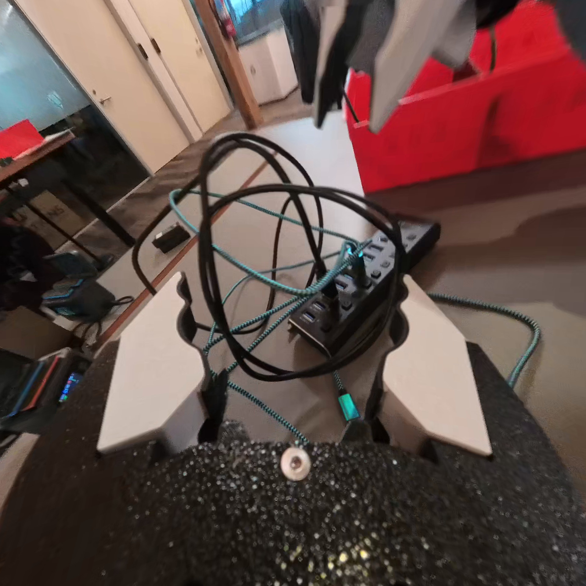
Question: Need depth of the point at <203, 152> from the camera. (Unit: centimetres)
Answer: The depth is 347.6 cm.

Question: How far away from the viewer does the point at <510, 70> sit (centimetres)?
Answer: The depth is 21.8 cm.

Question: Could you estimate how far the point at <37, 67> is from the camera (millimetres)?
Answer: I'd estimate 2532 mm.

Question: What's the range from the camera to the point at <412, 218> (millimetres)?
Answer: Close to 250 mm.

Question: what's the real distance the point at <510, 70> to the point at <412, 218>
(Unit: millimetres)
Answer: It's about 144 mm.

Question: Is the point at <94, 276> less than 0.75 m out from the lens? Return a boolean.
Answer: True

